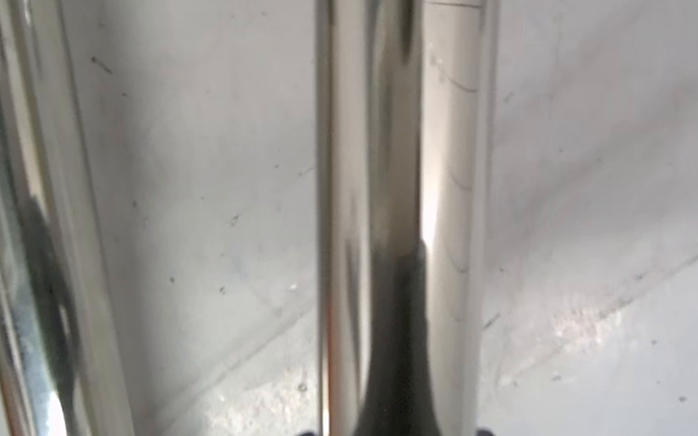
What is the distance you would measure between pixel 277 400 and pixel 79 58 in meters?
0.084

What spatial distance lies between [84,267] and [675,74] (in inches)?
4.92

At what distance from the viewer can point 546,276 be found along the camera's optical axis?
125 mm

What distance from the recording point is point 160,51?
0.120 m

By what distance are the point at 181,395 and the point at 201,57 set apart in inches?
2.95

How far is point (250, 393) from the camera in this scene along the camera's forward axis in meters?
0.143

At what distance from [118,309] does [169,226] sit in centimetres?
2.3

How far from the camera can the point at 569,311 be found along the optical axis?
127 millimetres

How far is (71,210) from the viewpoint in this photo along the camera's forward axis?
0.117 metres

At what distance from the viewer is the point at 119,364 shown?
132 millimetres

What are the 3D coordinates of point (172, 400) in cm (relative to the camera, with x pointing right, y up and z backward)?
(-4.1, -3.9, -14.6)

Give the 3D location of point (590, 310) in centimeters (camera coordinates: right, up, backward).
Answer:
(5.5, -1.9, -12.6)

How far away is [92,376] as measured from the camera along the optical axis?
0.126m

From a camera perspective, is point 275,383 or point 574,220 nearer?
point 574,220

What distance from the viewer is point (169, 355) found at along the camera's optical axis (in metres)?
0.142

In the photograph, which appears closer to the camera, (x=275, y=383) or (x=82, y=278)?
(x=82, y=278)

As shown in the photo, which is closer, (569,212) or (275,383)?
(569,212)

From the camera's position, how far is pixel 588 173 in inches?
4.61

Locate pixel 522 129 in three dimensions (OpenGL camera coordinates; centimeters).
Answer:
(3.7, 1.8, -11.6)

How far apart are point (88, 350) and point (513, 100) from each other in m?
0.099

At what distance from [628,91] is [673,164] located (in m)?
0.018
